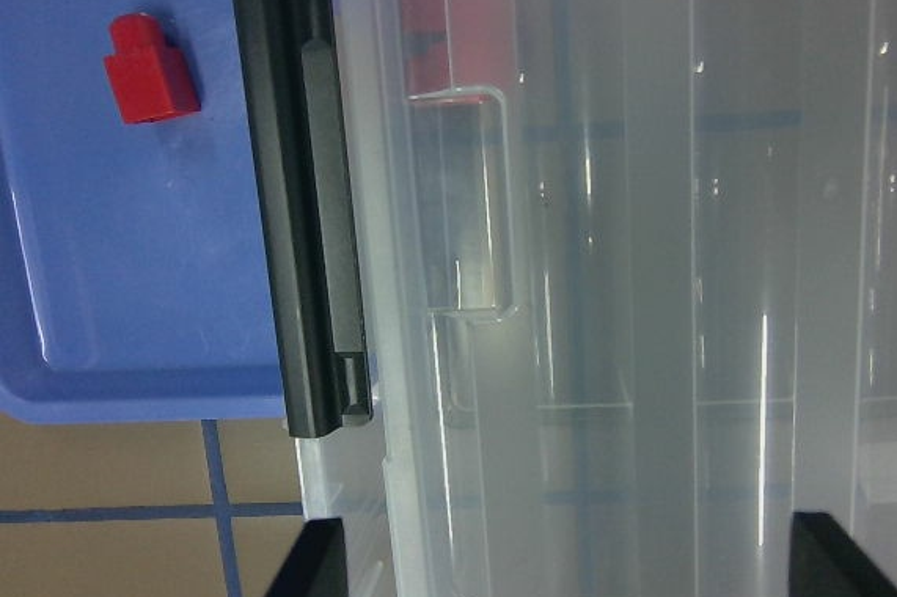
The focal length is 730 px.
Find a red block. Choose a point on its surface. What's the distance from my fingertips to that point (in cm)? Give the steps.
Where the fingertips would meet: pixel (563, 531), depth ~ 16.0 cm
Red block: pixel (148, 71), depth ~ 40.3 cm
Ahead = object depth - fingertip depth = 40.3 - 16.0 = 24.3 cm
Right of the fingertips ~ -21.1 cm
Down from the fingertips ~ -16.8 cm
Distance = sqrt(ahead**2 + right**2 + down**2) = sqrt(24.3**2 + (-21.1)**2 + (-16.8)**2) = 36.3 cm
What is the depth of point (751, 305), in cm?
44.3
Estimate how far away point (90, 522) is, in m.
0.49
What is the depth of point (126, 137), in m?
0.43
